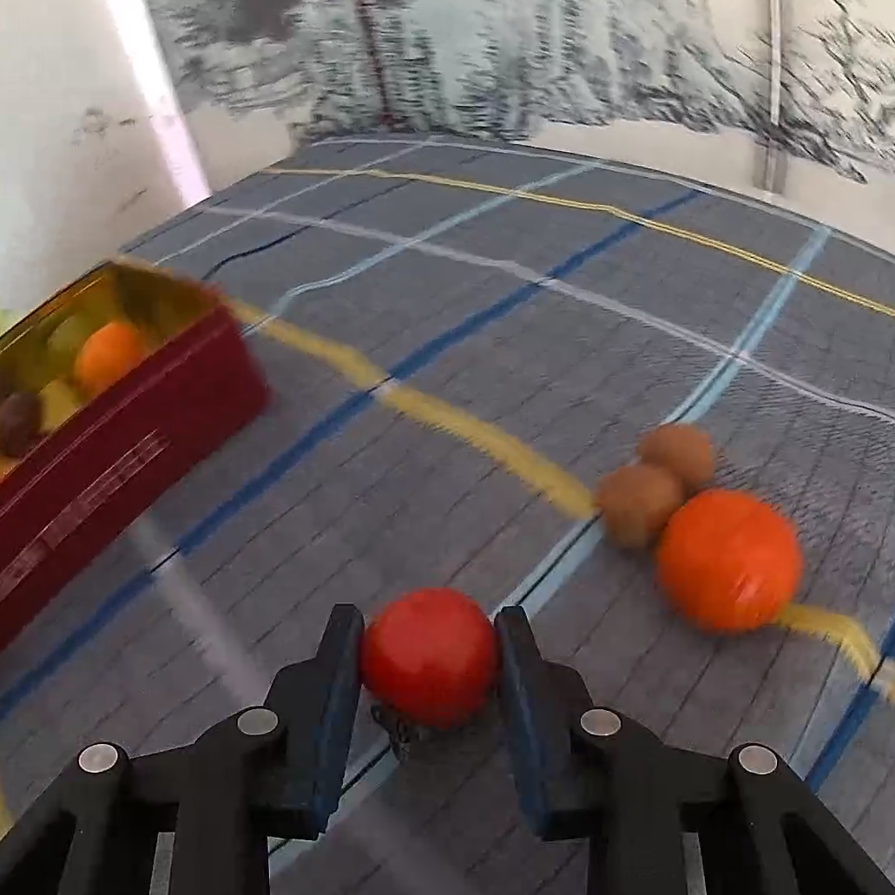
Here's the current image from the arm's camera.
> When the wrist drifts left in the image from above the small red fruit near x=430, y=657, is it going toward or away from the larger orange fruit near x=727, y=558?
away from
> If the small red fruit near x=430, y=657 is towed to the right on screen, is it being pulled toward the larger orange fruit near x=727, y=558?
yes
